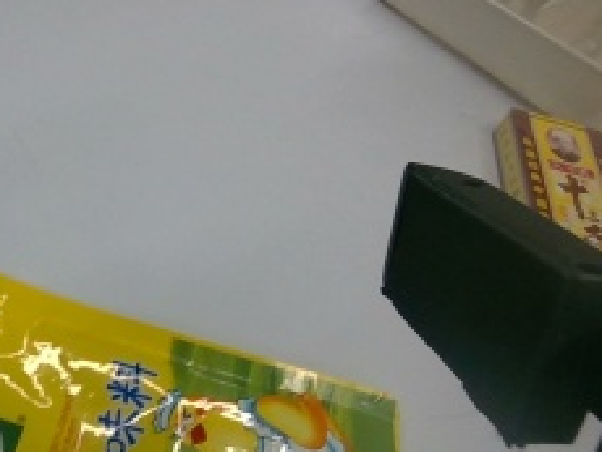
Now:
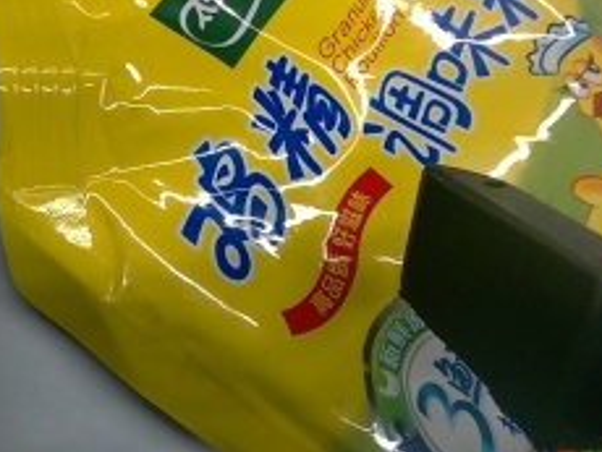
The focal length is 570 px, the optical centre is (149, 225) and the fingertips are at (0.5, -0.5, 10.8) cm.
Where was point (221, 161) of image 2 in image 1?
out of view
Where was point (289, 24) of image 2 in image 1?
out of view
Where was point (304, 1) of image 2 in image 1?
[27, 444]
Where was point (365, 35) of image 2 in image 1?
[67, 445]
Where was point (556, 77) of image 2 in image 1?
[168, 430]
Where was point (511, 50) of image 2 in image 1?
[144, 422]
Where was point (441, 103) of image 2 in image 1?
out of view
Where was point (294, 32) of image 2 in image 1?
out of view
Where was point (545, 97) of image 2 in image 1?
[166, 445]
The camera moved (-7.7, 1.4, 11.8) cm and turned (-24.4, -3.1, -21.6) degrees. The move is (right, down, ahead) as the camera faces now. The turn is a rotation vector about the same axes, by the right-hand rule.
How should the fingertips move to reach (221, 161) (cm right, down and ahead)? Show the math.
Same point in image 1: out of view, so can't triangulate
Depth by eye ≈ 10.3 cm
Right of the camera = (x - centre x) · depth / focal length = (221 - 149) · 10.3 / 570 = 1.3 cm
Down from the camera = (y - centre y) · depth / focal length = (161 - 225) · 10.3 / 570 = -1.2 cm
From the fingertips = (right, down, depth) - fingertips = (1.3, -1.2, 10.3) - (0.5, -0.5, 10.8) = (0.8, -0.7, -0.5) cm
Would closing now pinch that exact spot? yes
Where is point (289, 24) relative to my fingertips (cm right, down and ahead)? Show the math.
Same point in image 1: out of view, so can't triangulate
Depth by eye ≈ 11.3 cm
Right of the camera = (x - centre x) · depth / focal length = (289 - 149) · 11.3 / 570 = 2.8 cm
Down from the camera = (y - centre y) · depth / focal length = (24 - 225) · 11.3 / 570 = -4.0 cm
From the fingertips = (right, down, depth) - fingertips = (2.8, -4.0, 11.3) - (0.5, -0.5, 10.8) = (2.3, -3.5, 0.5) cm
Would closing now pinch that exact spot? no
